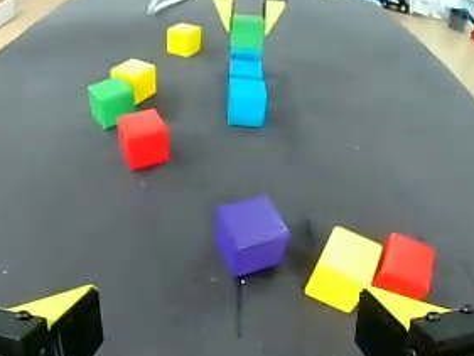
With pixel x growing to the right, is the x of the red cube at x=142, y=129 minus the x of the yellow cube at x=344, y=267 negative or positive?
Negative
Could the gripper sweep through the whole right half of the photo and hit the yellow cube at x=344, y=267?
Yes
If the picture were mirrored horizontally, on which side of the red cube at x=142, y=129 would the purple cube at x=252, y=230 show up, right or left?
Left
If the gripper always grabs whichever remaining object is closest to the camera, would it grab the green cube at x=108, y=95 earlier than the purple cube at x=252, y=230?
No
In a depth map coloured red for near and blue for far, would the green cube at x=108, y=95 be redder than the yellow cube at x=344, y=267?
No
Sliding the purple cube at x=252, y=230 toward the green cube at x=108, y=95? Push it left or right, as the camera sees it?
Left
